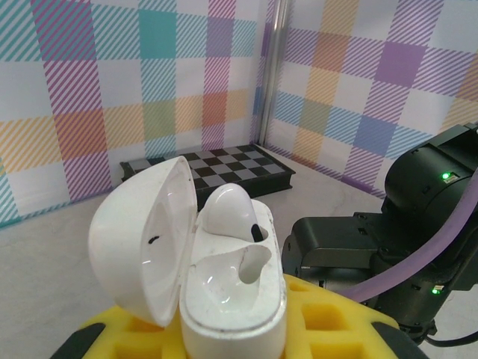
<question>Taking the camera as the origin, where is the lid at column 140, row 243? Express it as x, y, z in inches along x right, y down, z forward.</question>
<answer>[-0.6, 0.4, 1.9]</answer>
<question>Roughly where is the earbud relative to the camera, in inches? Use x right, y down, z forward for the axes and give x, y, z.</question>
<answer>[-0.1, 0.3, 2.7]</answer>
